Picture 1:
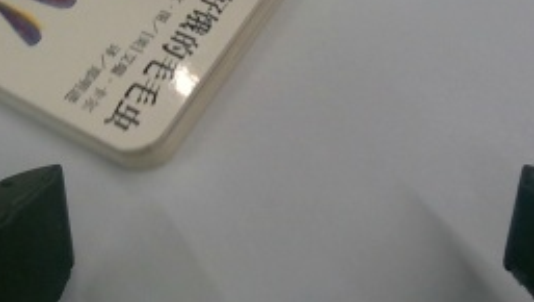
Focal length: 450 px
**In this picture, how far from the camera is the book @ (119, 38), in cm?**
~11.8 centimeters.

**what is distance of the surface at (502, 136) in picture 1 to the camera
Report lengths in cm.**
~12.6 centimeters.

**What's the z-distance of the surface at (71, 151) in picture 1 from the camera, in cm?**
~11.5 centimeters.

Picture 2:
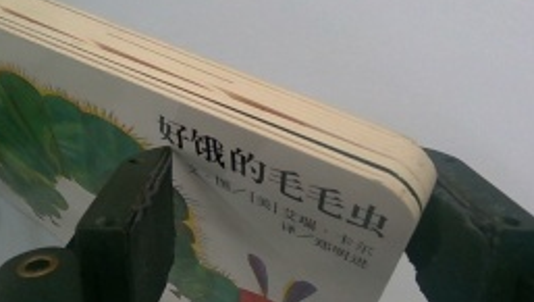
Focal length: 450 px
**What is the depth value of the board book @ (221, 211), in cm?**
~10.3 centimeters.

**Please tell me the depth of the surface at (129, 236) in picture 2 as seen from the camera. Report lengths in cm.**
~6.7 centimeters.

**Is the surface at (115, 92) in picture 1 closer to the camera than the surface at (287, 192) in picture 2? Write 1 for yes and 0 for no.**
0

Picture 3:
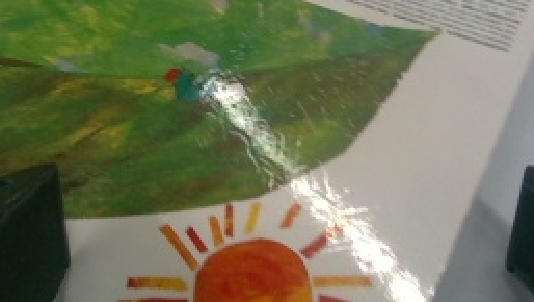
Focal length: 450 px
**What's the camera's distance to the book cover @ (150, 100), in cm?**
~11.0 centimeters.

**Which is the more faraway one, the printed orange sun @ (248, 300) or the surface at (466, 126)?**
The surface at (466, 126).

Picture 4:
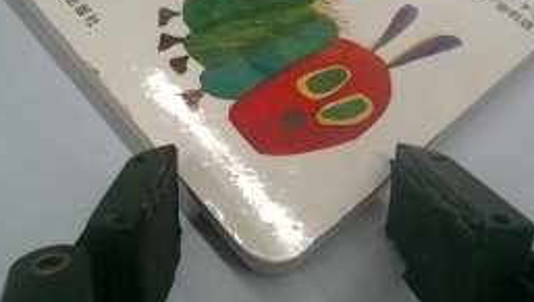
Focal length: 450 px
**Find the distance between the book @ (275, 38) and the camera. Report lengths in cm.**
~11.9 centimeters.

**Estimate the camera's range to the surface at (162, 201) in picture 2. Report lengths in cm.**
~8.5 centimeters.

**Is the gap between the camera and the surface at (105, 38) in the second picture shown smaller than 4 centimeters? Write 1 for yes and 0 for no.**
0

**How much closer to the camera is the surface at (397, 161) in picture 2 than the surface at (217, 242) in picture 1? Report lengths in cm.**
2.9 centimeters.

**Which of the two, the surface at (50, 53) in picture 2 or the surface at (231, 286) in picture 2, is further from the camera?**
The surface at (231, 286) in picture 2.

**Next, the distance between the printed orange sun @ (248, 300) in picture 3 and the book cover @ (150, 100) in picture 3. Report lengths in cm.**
~5.4 centimeters.

